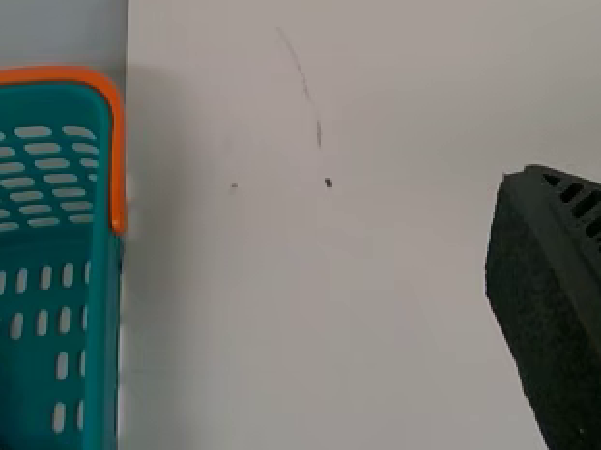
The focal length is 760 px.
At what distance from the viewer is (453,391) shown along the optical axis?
1.344ft

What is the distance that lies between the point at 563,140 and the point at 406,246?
120 millimetres

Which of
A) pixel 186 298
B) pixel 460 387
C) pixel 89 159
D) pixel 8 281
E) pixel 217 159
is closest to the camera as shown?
pixel 460 387

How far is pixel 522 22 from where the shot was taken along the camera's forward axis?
50.0 cm

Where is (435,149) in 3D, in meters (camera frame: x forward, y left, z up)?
(0.467, -0.083, 0.047)

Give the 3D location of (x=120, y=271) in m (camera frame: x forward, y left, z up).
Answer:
(0.436, 0.103, -0.026)

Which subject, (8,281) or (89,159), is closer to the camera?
(89,159)

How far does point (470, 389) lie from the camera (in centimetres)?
40.9

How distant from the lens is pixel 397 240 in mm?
445

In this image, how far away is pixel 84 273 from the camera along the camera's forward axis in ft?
1.976

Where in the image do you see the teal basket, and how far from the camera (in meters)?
(101, 308), 0.377 meters

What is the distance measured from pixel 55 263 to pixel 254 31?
0.253m

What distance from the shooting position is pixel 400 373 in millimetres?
415

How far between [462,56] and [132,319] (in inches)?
10.52

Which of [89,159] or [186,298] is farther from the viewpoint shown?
[89,159]

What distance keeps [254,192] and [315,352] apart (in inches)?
4.13

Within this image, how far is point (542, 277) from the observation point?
0.321 ft

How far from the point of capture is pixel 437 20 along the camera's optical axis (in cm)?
50.7
